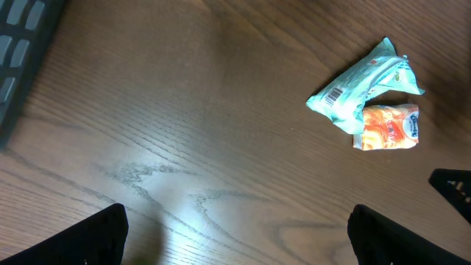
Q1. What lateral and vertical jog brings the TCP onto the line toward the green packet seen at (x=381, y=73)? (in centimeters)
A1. 16 centimeters right and 2 centimeters up

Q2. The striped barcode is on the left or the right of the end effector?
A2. Right

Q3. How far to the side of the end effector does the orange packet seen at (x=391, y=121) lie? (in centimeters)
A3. 19 centimeters right

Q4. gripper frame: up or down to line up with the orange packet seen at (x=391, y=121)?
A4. Down

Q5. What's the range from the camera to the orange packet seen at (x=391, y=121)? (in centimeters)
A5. 29 centimeters

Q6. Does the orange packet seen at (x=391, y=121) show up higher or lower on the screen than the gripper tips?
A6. Higher

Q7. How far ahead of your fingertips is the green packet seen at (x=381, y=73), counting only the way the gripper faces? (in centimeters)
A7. 19 centimeters

